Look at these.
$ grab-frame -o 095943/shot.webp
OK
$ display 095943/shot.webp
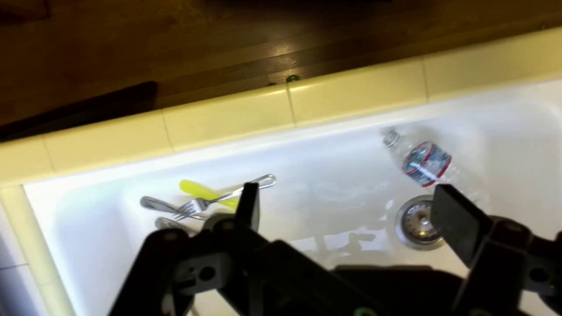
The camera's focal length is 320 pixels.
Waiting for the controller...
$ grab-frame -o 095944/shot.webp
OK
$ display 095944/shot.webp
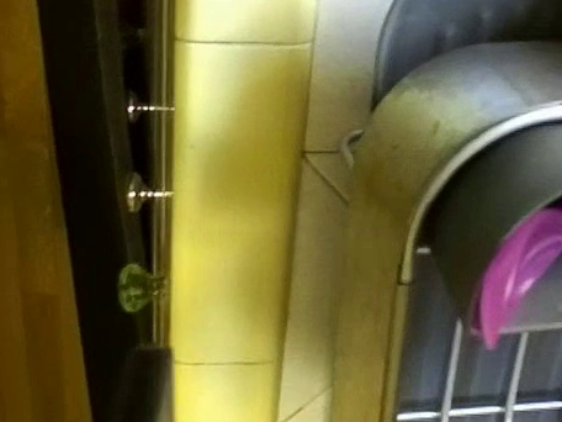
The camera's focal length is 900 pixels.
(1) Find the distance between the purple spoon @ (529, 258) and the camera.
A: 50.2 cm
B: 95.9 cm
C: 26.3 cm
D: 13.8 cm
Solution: C
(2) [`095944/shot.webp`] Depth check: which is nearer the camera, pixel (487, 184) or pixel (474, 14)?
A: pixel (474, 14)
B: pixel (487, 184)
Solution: B
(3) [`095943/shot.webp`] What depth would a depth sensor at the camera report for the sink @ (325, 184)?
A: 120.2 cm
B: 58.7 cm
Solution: B
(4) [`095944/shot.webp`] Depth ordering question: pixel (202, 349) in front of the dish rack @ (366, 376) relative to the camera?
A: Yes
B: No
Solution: B
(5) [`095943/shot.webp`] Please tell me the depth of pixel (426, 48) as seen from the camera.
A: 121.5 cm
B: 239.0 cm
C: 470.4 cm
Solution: A
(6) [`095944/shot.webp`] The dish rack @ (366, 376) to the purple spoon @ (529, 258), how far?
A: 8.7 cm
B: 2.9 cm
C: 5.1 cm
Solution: A
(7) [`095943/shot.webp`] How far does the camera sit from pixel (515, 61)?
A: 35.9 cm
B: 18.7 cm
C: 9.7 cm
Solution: A
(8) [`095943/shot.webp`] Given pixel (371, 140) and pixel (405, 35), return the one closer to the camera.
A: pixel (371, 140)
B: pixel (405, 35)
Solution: A
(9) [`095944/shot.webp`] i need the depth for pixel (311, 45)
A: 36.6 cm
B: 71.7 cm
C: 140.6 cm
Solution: A
